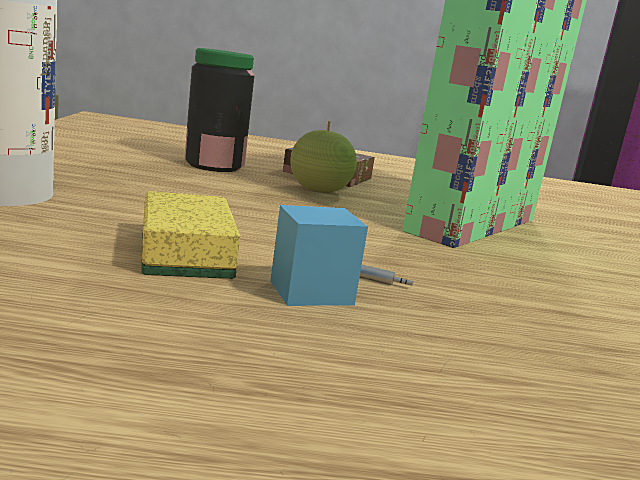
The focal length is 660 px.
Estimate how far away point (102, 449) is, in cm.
24.6
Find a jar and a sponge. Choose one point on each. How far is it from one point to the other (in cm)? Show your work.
Jar: at (219, 110), depth ≈ 69.9 cm
Sponge: at (189, 236), depth ≈ 41.1 cm
Gap across the image ≈ 13.7 cm
Depth gap = 69.9 − 41.1 = 28.8 cm
Straight-line distance = √(gap across the image² + depth gap²) = √(13.7² + 28.8²) = 31.9 cm
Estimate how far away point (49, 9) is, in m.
0.489
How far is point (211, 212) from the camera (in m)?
0.455
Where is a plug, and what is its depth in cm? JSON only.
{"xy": [381, 276], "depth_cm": 45.6}
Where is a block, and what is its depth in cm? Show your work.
Pixel: (318, 256)
Edges: (312, 305), (325, 207)
Size in the image = √((325 − 312)² + (305 − 207)²) = 99 px
Physical size ≈ 6.3 cm
Distance = focal length × physical size / size in the image = 660 × 6.3 / 99 = 42.0 cm
